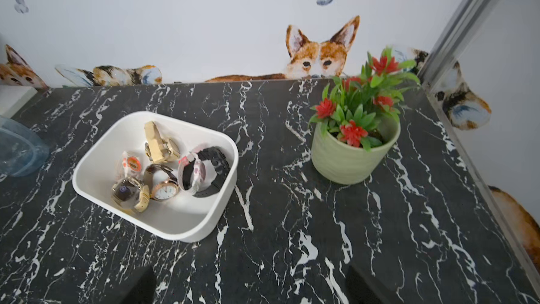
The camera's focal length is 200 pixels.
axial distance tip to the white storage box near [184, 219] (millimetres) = 190
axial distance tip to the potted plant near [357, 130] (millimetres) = 179
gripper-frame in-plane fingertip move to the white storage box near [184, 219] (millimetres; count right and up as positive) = -113, -139
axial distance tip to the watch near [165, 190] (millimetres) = 213
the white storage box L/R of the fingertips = left
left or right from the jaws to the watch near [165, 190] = left
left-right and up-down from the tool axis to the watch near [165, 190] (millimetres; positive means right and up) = -144, -103
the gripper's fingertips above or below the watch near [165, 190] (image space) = below
